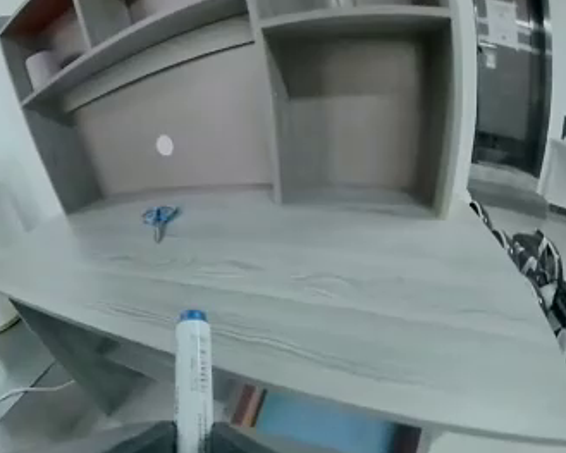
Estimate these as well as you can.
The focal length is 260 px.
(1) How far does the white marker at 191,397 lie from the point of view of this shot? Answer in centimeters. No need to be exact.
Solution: The estimated depth of the white marker at 191,397 from the camera is 9 centimeters.
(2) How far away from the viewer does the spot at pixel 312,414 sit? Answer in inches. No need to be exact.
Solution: From where the picture was taken, the spot at pixel 312,414 is about 9 inches away.
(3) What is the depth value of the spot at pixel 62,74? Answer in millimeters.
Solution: Relative to the camera, the spot at pixel 62,74 sits at a depth of 404 millimeters.
